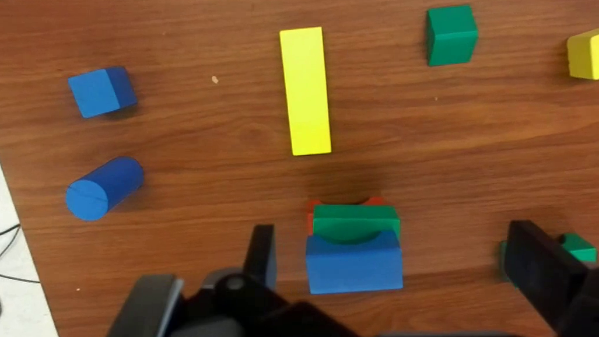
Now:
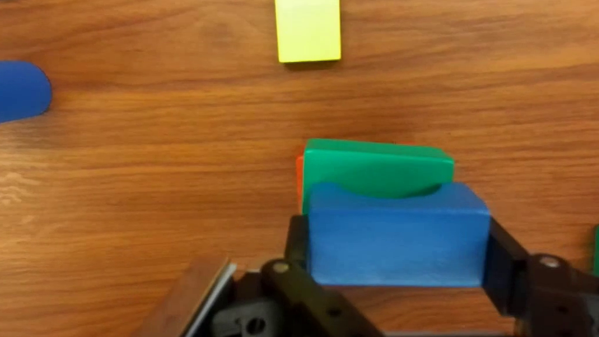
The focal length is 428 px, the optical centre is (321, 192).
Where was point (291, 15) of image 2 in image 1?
[299, 130]
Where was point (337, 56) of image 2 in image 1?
[329, 150]
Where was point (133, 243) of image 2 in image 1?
[197, 267]
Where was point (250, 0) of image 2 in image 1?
[271, 115]
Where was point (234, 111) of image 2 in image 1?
[263, 182]
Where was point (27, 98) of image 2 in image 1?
[133, 184]
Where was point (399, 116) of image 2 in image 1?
[370, 180]
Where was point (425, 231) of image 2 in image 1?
[381, 267]
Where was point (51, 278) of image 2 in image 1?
hidden
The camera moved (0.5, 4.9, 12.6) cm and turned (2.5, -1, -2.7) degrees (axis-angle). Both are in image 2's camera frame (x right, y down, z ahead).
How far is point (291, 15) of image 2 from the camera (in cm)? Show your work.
Same point in image 1: (299, 130)
Lens distortion: small
With the camera's turn undone = (299, 130) rotated by (-2.5, 1, 2.7) degrees = (309, 148)
Shift in y = 148 - 15 = 133 px
Pixels from centre = 148 - 192 = -44 px
Depth = (focal length * move down - pixels from centre * move ahead) / shift = (428 * 4.9 - (-44) * 12.6) / 133 = (2097.2 - (-554.4)) / 133 = 2651.6 / 133 = 19.9 cm
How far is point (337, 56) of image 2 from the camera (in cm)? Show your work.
Same point in image 1: (329, 150)
Lens distortion: small
With the camera's turn undone = (329, 150) rotated by (-2.5, 1, 2.7) degrees = (338, 169)
Shift in y = 169 - 56 = 113 px
Pixels from centre = 169 - 192 = -23 px
Depth = (focal length * move down - pixels from centre * move ahead) / shift = (428 * 4.9 - (-23) * 12.6) / 113 = (2097.2 - (-289.8)) / 113 = 2387 / 113 = 21.1 cm
